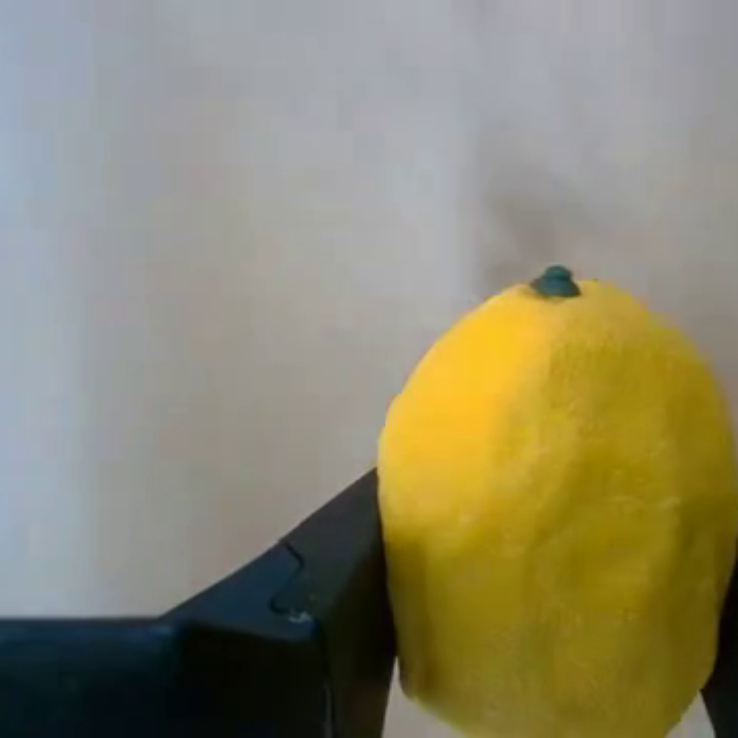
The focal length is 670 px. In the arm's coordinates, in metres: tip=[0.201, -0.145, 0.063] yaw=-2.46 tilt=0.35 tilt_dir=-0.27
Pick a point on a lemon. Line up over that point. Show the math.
Lemon: pixel (558, 503)
Where the gripper would land: (518, 490)
Error right in the image ≈ 0.009 m
Error up in the image ≈ 0.011 m
Image right, in the arm's axes = (cos(yaw), sin(yaw)) = (cos(-2.46), sin(-2.46)) = (-0.777, -0.630)
Image up, in the arm's axes = (-sin(yaw), cos(yaw)) = (0.630, -0.777)
Move = error right × image right + error up × image up = 0.009 × (-0.777, -0.630) + 0.011 × (0.630, -0.777) = (0.000, -0.014) m
New position = tip + move = (0.201, -0.145) + (0.000, -0.014) = (0.201, -0.159) m
Length of the move = √(0.000² + (-0.014)²) = 0.014 m
Lined up already (within 0.02 m)? 0.014 < 0.02, so yes
